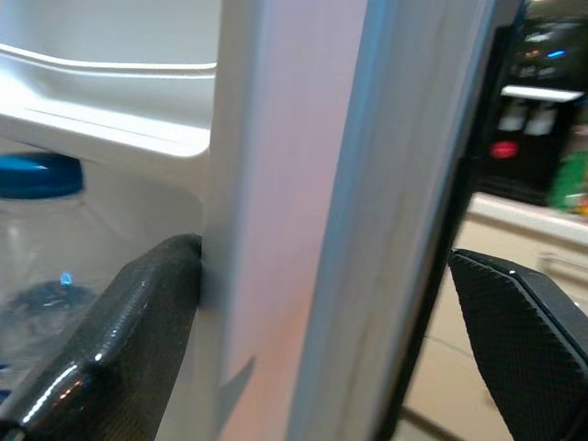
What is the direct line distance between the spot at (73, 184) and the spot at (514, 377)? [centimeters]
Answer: 14.2
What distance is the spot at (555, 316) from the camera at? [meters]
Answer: 0.067
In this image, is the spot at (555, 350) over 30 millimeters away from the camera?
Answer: Yes
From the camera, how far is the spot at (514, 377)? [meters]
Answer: 0.074
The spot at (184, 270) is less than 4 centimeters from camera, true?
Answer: No
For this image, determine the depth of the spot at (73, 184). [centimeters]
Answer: 13.3
